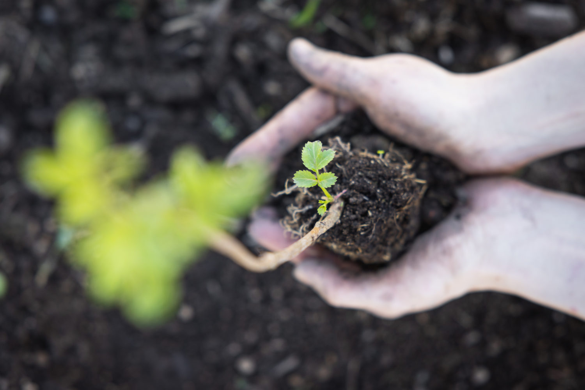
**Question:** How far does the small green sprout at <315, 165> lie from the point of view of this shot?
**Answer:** 22.3 cm.

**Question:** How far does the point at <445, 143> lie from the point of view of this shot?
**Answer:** 30.7 cm.

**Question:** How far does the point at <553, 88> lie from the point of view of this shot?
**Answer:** 29.4 cm.

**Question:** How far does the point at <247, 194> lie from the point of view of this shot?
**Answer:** 33.3 cm.

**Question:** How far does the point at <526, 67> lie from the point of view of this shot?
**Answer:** 30.2 cm.

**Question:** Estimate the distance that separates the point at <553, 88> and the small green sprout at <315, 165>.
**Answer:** 17.3 cm.

